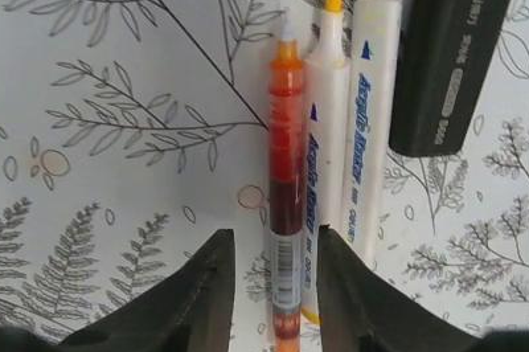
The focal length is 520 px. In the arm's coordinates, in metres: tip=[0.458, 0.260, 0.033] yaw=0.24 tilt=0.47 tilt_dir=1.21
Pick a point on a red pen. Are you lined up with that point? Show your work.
Red pen: at (287, 66)
Spot straight below the gripper: (269, 223)
Error right in the picture ≈ 0.006 m
Error up in the picture ≈ 0.048 m
Picture right, in the arm's axes = (cos(yaw), sin(yaw)) = (cos(0.24), sin(0.24)) = (0.971, 0.238)
Picture up, in the arm's axes = (-sin(yaw), cos(yaw)) = (-0.238, 0.971)
Move = error right × picture right + error up × picture up = 0.006 × (0.971, 0.238) + 0.048 × (-0.238, 0.971) = (-0.006, 0.048) m
Target = tip + move = (0.458, 0.260) + (-0.006, 0.048) = (0.452, 0.308) m
Length of the move = √((-0.006)² + 0.048²) = 0.048 m
Lined up (within 0.02 m)? 0.048 ≥ 0.02, so no
